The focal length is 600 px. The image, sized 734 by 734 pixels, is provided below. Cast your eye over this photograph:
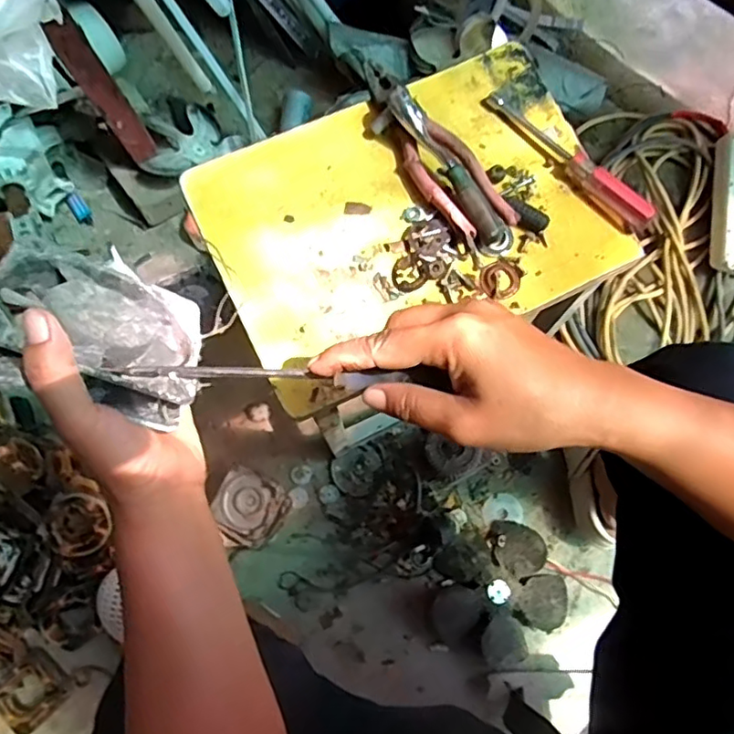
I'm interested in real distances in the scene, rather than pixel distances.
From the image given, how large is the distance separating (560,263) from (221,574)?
0.36m

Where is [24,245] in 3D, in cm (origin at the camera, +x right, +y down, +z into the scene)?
(-19.7, -7.0, 36.5)

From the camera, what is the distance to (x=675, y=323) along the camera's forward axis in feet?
3.01

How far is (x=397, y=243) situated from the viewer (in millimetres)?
508

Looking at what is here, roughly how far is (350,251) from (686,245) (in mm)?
700

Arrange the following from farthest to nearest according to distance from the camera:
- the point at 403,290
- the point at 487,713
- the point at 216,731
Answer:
the point at 487,713 > the point at 403,290 > the point at 216,731

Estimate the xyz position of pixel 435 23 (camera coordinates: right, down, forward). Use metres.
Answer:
(0.107, -0.519, 0.931)

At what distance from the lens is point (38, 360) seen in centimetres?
29.0

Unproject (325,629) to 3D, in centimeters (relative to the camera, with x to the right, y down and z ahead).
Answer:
(-5.8, 37.3, 83.6)

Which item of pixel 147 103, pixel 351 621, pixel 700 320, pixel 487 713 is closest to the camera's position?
pixel 487 713

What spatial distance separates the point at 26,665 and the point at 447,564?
0.58m

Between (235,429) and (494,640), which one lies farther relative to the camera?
(235,429)

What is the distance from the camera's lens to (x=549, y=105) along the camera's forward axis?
21.15 inches

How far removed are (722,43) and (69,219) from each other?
1.18 meters

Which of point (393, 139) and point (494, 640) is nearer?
point (393, 139)

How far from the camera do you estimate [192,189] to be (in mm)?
512

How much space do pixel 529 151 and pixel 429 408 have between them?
0.32 metres

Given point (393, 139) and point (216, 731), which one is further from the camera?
point (393, 139)

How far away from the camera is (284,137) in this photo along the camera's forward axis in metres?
0.53

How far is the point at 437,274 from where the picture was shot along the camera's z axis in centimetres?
49.7

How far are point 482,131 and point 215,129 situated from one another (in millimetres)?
611

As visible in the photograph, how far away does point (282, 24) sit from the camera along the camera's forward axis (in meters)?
0.99

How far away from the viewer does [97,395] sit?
0.32 meters
